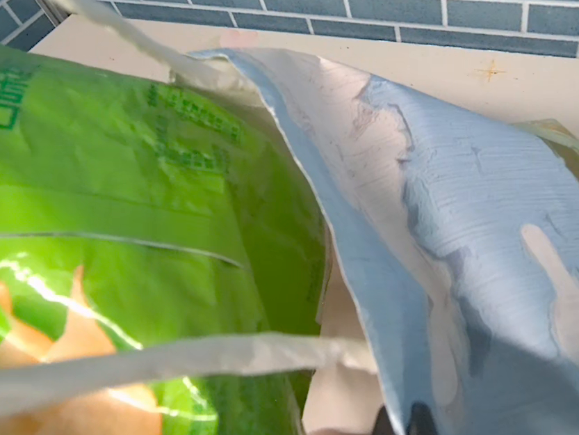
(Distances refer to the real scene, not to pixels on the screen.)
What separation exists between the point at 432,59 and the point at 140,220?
44.0 centimetres

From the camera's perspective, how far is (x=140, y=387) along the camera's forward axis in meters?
0.111

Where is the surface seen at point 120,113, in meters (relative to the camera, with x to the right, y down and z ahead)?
(-0.041, -0.026, 0.130)

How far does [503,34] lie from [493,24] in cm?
1.7

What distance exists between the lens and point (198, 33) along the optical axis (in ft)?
2.114

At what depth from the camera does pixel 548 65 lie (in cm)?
42.8

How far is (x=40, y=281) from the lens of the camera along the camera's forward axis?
0.112 m

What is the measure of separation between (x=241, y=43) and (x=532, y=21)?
0.353 metres

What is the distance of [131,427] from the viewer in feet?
0.355

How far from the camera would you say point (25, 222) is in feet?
0.371

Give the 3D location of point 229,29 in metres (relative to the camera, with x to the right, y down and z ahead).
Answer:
(-0.074, -0.230, 0.626)

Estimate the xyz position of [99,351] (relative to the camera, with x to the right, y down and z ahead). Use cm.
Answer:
(-3.7, 2.5, 11.1)

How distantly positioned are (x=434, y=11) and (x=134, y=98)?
445 millimetres

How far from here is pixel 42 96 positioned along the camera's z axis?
0.126 meters

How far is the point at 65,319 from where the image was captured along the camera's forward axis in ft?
0.367

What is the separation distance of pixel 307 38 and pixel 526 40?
26.1 cm

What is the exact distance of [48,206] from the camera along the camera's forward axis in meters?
0.115
